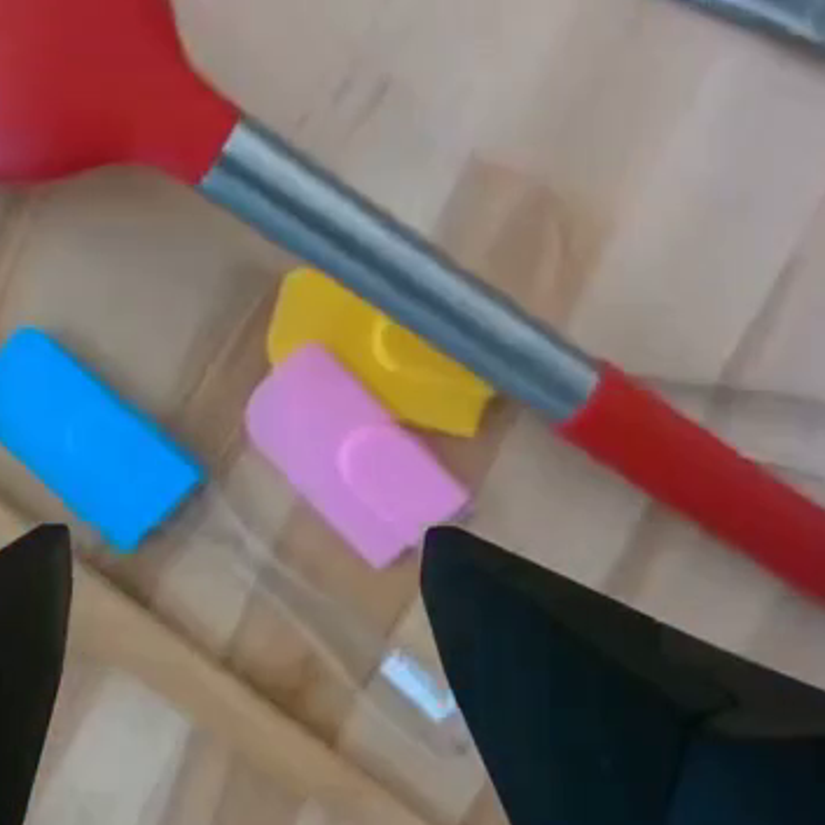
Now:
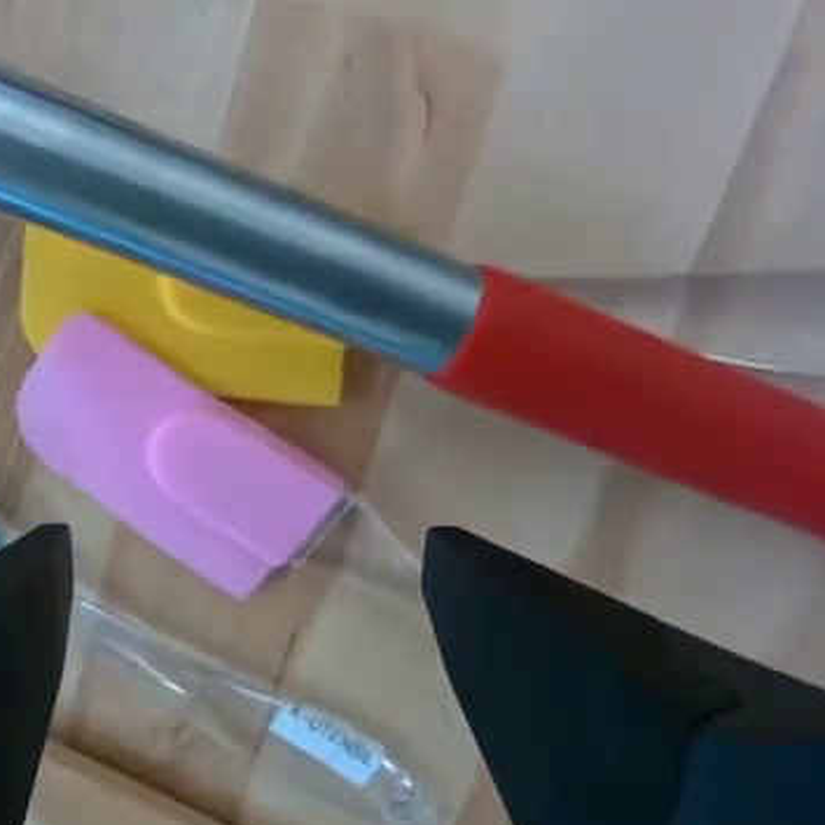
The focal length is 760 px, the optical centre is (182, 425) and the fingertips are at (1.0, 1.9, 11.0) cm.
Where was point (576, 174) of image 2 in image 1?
[654, 308]
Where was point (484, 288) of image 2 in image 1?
[600, 375]
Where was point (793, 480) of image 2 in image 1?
[770, 529]
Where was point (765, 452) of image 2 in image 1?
[756, 507]
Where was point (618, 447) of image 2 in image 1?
[659, 491]
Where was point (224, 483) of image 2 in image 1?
[388, 480]
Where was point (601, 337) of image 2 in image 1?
[667, 416]
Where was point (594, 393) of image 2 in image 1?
[657, 450]
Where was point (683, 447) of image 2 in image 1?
[705, 494]
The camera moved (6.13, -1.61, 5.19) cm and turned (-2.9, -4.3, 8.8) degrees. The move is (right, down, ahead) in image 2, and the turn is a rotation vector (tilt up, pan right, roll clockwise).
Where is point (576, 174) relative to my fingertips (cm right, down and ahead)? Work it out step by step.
In image 1: (654, 308)
Lens distortion: small
Without the rotation = (654, 308) rotated by (2.9, 4.3, -8.8) degrees = (715, 181)
Disparity in x = 715 - 576 = 139 px
Pixels from centre = 715 - 182 = 533 px
Depth = (focal length · move right - pixels from centre · move ahead) / disparity = (760 · 6.13 - 533 · 5.19) / 139 = (4658.8 - 2766.27) / 139 = 1892.53 / 139 = 13.6 cm
Right of the camera = (x - centre x) · depth / focal length = (576 - 182) · 13.6 / 760 = 7.1 cm
Down from the camera = (y - centre y) · depth / focal length = (174 - 425) · 13.6 / 760 = -4.5 cm
From the fingertips = (right, down, depth) - fingertips = (7.1, -4.5, 13.6) - (1.0, 1.9, 11.0) = (6.1, -6.4, 2.6) cm
Would closing now pinch that exact spot? no
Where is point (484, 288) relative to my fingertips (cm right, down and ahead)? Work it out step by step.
In image 1: (600, 375)
Lens distortion: small
Without the rotation = (600, 375) rotated by (2.9, 4.3, -8.8) degrees = (664, 262)
Disparity in x = 664 - 484 = 180 px
Pixels from centre = 664 - 182 = 482 px
Depth = (focal length · move right - pixels from centre · move ahead) / disparity = (760 · 6.13 - 482 · 5.19) / 180 = (4658.8 - 2501.58) / 180 = 2157.22 / 180 = 12.0 cm
Right of the camera = (x - centre x) · depth / focal length = (484 - 182) · 12.0 / 760 = 4.8 cm
Down from the camera = (y - centre y) · depth / focal length = (288 - 425) · 12.0 / 760 = -2.2 cm
From the fingertips = (right, down, depth) - fingertips = (4.8, -2.2, 12.0) - (1.0, 1.9, 11.0) = (3.8, -4.1, 1.0) cm
Would closing now pinch that exact spot? no
